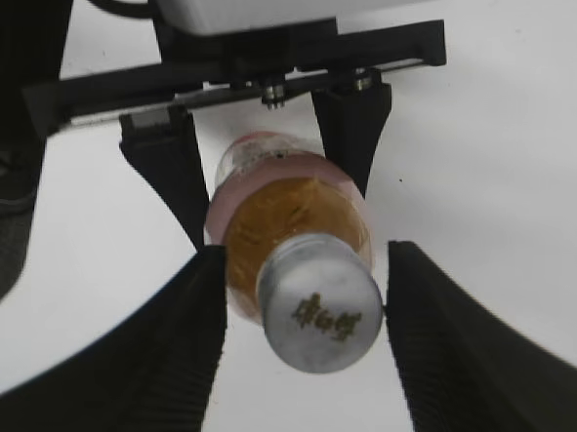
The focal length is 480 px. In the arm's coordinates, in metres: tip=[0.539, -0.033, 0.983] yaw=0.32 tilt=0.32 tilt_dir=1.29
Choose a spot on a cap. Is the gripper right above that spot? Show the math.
Cap: at (319, 316)
Where the gripper would land: (310, 280)
Gap right in the image ≈ -0.002 m
Gap up in the image ≈ 0.000 m
Image right, in the arm's axes = (cos(yaw), sin(yaw)) = (cos(0.32), sin(0.32)) = (0.949, 0.315)
Image up, in the arm's axes = (-sin(yaw), cos(yaw)) = (-0.315, 0.949)
Move = gap right × image right + gap up × image up = -0.002 × (0.949, 0.315) + 0.000 × (-0.315, 0.949) = (-0.002, -0.001) m
Target = tip + move = (0.539, -0.033) + (-0.002, -0.001) = (0.537, -0.034) m
Distance to move = √((-0.002)² + (-0.001)²) = 0.002 m
Lined up (within 0.02 m)? 0.002 < 0.02, so yes
